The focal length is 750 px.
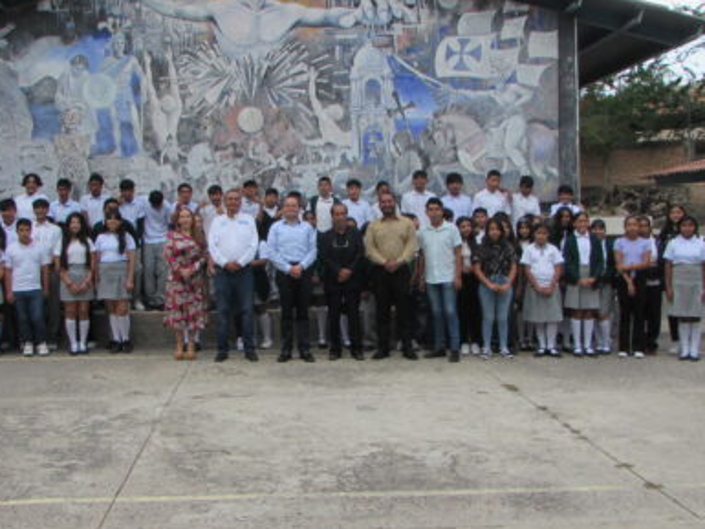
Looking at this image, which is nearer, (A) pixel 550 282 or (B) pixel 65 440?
(B) pixel 65 440

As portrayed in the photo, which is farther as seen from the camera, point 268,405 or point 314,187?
point 314,187

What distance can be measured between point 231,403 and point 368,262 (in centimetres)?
306

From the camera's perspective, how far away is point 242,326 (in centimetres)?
916

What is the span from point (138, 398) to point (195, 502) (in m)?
2.74

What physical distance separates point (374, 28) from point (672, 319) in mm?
6015

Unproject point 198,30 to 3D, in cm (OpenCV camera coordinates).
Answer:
(-238, -362, 1138)

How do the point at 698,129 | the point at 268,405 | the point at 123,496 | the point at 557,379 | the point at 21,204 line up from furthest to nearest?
1. the point at 698,129
2. the point at 21,204
3. the point at 557,379
4. the point at 268,405
5. the point at 123,496

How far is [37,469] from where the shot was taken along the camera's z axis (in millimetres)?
4982

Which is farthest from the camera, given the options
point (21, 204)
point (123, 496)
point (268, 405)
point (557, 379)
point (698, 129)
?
point (698, 129)

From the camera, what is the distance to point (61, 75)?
438 inches

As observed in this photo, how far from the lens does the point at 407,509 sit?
14.4 feet

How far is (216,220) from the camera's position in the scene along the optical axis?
8.95m

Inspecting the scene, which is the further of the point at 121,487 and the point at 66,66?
the point at 66,66

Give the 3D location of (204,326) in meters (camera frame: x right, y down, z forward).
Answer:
(-1.86, 0.78, 9.33)

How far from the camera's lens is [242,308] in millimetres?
8993

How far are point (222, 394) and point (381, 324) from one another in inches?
101

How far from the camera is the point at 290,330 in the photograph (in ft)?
29.6

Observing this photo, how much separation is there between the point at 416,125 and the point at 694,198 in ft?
80.0

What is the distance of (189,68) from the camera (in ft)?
37.2

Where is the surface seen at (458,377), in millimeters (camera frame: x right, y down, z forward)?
(1105, 1187, 7994)

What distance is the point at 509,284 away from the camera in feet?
29.9

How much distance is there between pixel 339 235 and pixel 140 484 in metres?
4.81
